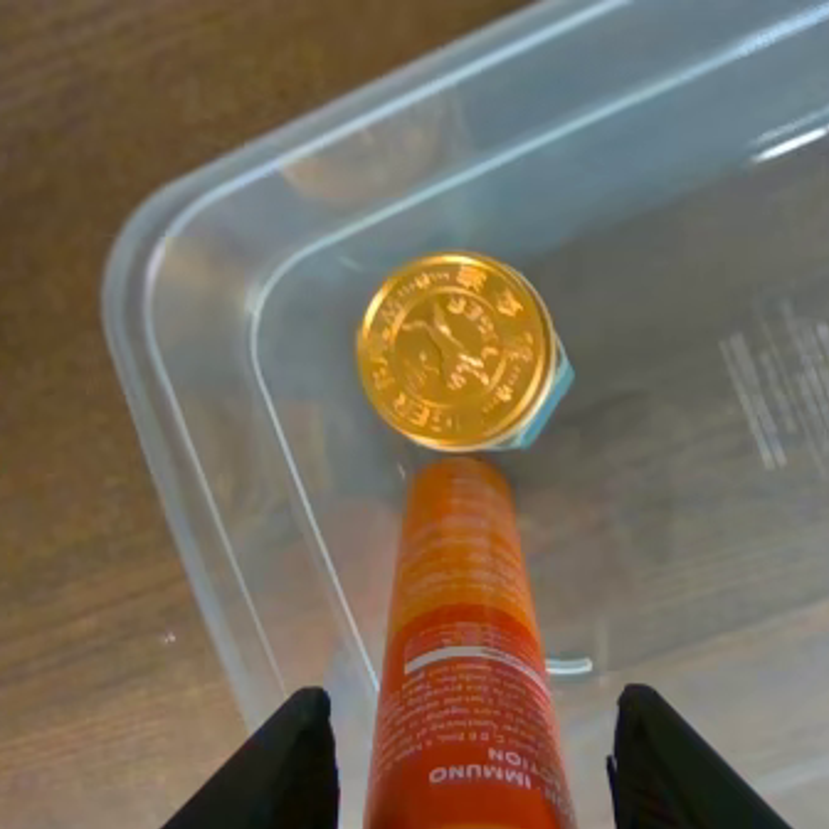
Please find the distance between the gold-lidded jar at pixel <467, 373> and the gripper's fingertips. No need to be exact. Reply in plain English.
Distance from the claw tips to the gold-lidded jar at pixel <467, 373> is estimated at 8 cm.
